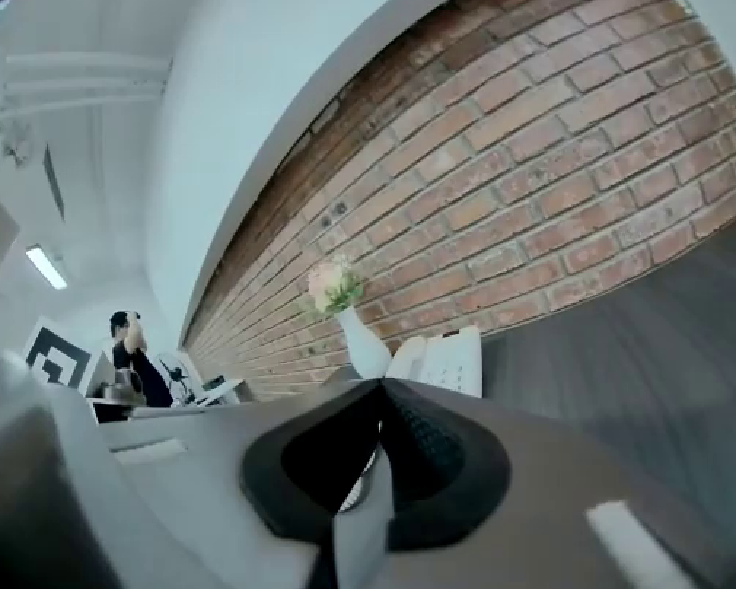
Q: From the camera's point of view, how much farther is point (x=306, y=327) than the point seen at (x=448, y=359)? No need to be exact.
A: 19 inches
Q: How much is the distance from the point seen at (x=448, y=359) to point (x=244, y=118)? No need to be exact.
A: 31 inches
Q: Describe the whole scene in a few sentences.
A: A tilted wide-angle view shows an indoor room with a red-brown brick wall and pale walls and ceiling. A white vase of pale flowers stands near the bricks beside a white object, with dark gripper fingers in the foreground. At the left, a person in dark clothing is in the background near a black and white square pattern.
Q: Is point (x=306, y=328) nearer the camera than point (x=378, y=239), or is it the reverse?
A: point (x=378, y=239)
Q: please estimate depth for point (x=532, y=120)
No need to be exact.
A: 11 inches
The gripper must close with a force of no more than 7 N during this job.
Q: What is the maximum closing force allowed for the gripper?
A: The gripper may close with a force of at most 7 N.
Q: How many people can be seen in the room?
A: One person
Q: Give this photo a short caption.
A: Gripper view of flowers by a brick wall
